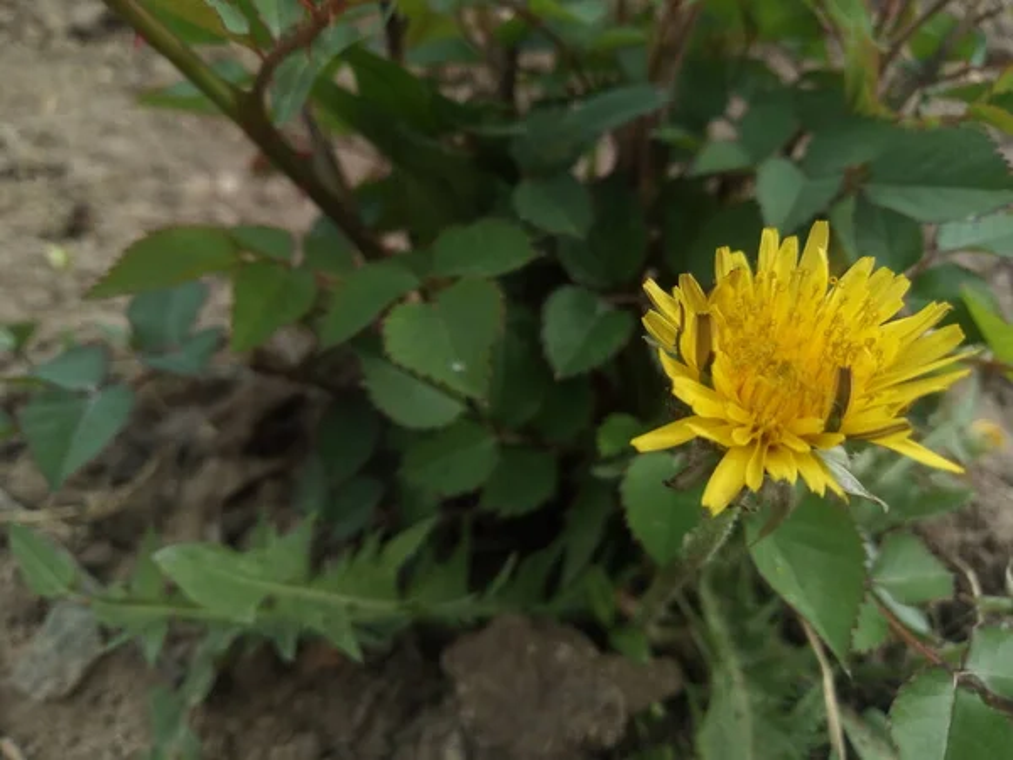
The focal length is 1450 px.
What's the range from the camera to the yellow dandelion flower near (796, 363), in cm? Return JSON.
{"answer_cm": 18.1}
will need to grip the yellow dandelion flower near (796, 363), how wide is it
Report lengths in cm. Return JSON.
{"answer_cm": 3.6}
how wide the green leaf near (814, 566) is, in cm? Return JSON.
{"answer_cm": 1.4}
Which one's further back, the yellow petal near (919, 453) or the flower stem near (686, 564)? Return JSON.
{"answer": "flower stem"}
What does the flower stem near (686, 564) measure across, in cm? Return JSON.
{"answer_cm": 0.4}
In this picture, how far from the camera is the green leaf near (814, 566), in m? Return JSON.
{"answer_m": 0.198}
